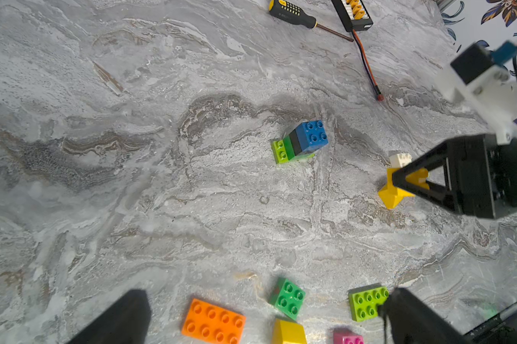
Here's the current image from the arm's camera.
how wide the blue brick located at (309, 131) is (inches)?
1.5
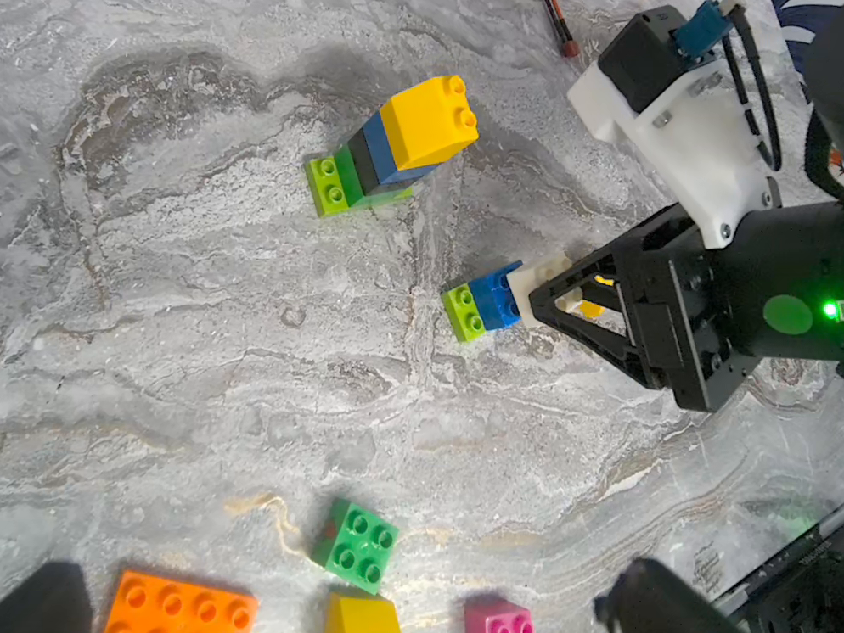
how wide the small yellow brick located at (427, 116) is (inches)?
1.6
